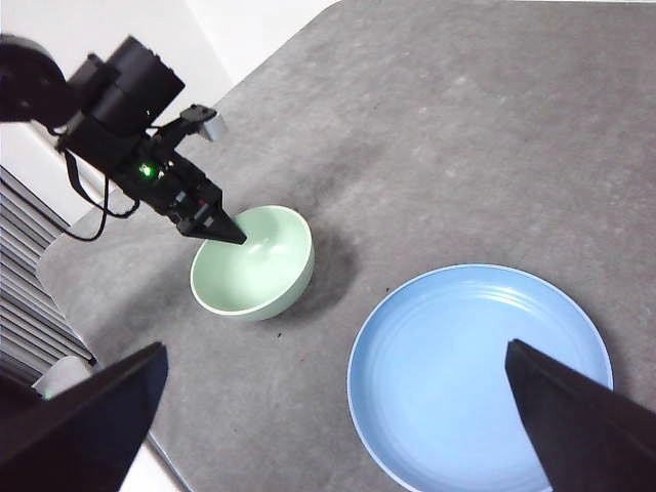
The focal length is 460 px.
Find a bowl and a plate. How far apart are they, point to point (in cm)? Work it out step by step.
Bowl: pixel (249, 281), depth ≈ 53.1 cm
Plate: pixel (432, 404), depth ≈ 37.7 cm
Offset across the image ≈ 19.8 cm
Depth offset = 53.1 − 37.7 = 15.4 cm
Distance = √(offset across the image² + depth offset²) = √(19.8² + 15.4²) = 25.1 cm
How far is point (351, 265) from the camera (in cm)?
50.5
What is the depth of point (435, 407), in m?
0.375
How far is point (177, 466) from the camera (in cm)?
42.8
